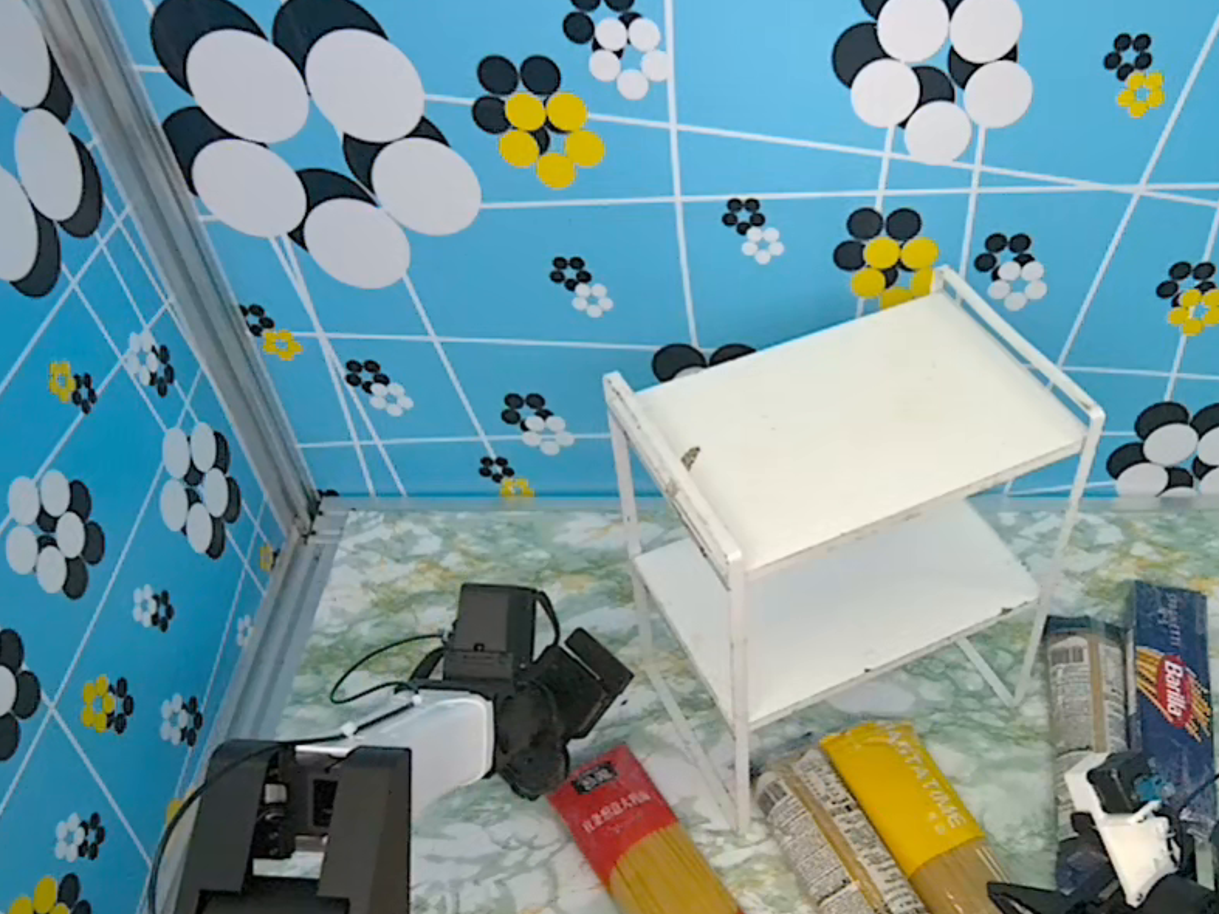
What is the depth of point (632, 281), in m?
1.068
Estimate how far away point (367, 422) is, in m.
1.189
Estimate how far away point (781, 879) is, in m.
0.956
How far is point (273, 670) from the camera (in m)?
1.119
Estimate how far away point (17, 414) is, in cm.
79.8
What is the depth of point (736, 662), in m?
0.786
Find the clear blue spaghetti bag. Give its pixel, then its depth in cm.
(821, 834), 94.2 cm
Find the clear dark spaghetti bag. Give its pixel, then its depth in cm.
(1088, 662), 105.5 cm
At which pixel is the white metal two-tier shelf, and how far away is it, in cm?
(818, 508), 76.6 cm
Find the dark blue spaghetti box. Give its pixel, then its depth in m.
(1157, 617), 1.083 m
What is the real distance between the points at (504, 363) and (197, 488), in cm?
31.1
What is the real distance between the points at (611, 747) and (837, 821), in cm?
21.9
